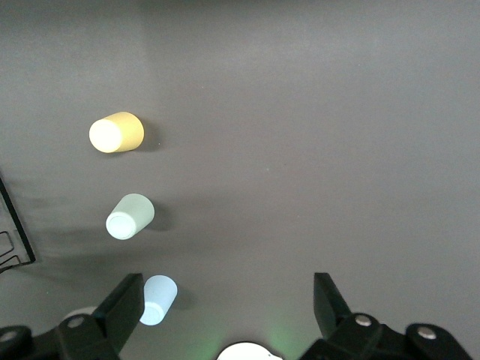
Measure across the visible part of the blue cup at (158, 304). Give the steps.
Physical size: about 10.5 cm
Opposite edges: (156, 325), (162, 275)
Size in pixels = sqrt((162 - 156)^2 + (325 - 275)^2) = 50 px
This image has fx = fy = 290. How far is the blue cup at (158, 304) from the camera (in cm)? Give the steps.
Depth = focal length * physical size / size in pixels = 290 * 10.5 / 50 = 60.9 cm
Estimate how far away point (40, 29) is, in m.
0.521
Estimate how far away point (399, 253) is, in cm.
64.6
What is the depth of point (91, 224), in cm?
62.4
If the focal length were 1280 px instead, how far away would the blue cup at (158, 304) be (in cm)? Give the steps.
Depth = focal length * physical size / size in pixels = 1280 * 10.5 / 50 = 268.8 cm
